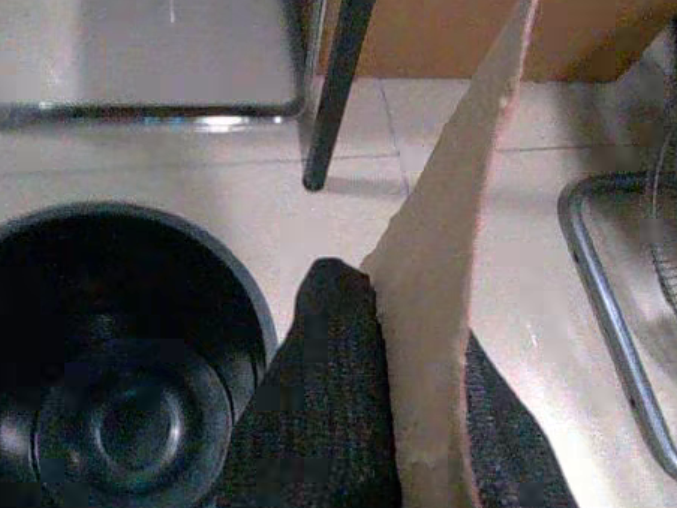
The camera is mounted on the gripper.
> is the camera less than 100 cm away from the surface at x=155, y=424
yep
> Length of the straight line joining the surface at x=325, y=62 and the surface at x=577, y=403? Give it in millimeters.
Just about 548 mm.
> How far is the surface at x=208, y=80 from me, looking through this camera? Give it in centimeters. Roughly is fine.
Estimated at 86 cm.
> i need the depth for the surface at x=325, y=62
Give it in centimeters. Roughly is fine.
Around 81 cm.
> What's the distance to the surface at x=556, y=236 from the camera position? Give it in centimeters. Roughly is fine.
Depth: 85 cm.
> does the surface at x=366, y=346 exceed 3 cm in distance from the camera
yep
